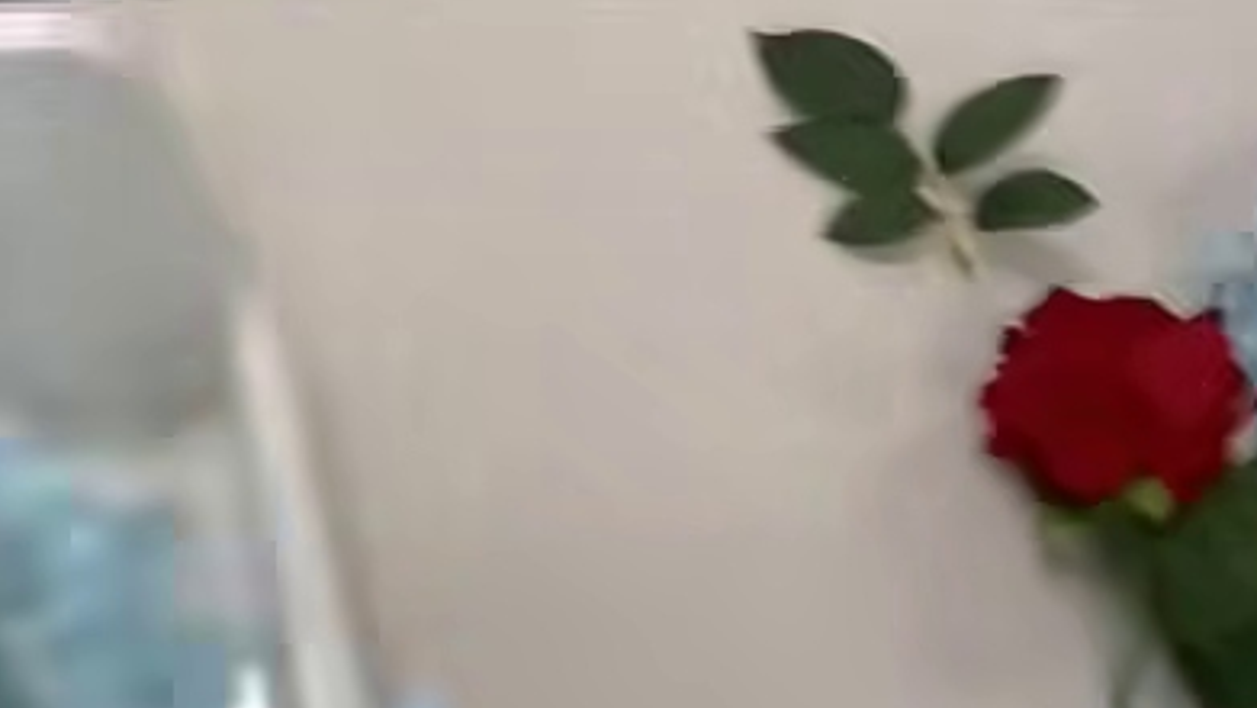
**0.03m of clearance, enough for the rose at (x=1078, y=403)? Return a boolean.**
false

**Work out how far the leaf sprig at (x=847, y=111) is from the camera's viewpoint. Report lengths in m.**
around 0.500m

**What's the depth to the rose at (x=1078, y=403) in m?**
around 0.371m

